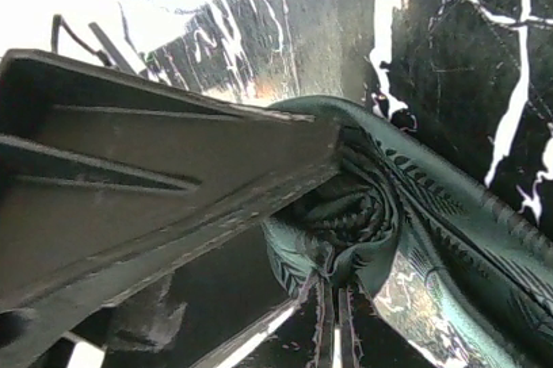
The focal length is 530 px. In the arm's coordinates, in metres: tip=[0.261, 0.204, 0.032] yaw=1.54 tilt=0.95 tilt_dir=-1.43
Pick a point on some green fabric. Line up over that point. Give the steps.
Green fabric: at (531, 314)
Spot straight below the gripper: (375, 255)
Error right in the image ≈ 0.042 m
Error up in the image ≈ 0.024 m (as if seen from straight overhead; perspective puts the point's pixel below the landing spot)
Image right, in the arm's axes = (cos(yaw), sin(yaw)) = (cos(1.54), sin(1.54)) = (0.031, 1.000)
Image up, in the arm's axes = (-sin(yaw), cos(yaw)) = (-1.000, 0.031)
Move = error right × image right + error up × image up = 0.042 × (0.031, 1.000) + 0.024 × (-1.000, 0.031) = (-0.023, 0.043) m
New position = tip + move = (0.261, 0.204) + (-0.023, 0.043) = (0.238, 0.247) m
Distance to move = √((-0.023)² + 0.043²) = 0.049 m
Lined up before moving (within 0.02 m)? 0.049 ≥ 0.02, so no
